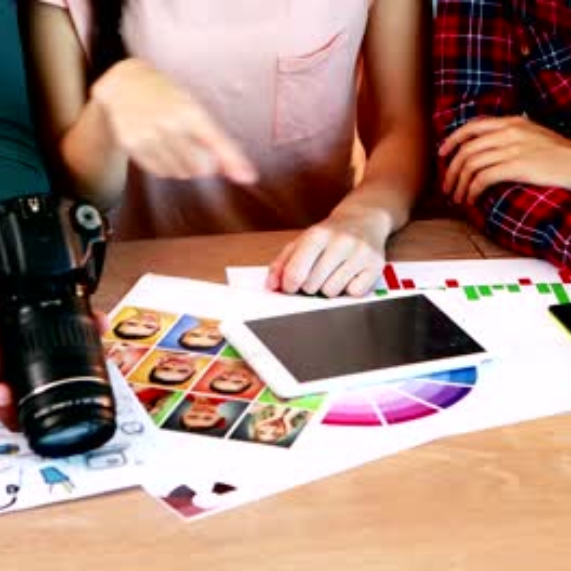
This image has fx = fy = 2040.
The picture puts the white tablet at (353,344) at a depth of 1.6 metres.
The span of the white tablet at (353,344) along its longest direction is 0.2 metres.
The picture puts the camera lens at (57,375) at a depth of 1.4 metres.
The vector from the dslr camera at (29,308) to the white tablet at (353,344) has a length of 0.3 metres.
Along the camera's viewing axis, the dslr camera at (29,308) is 1.4 metres out.
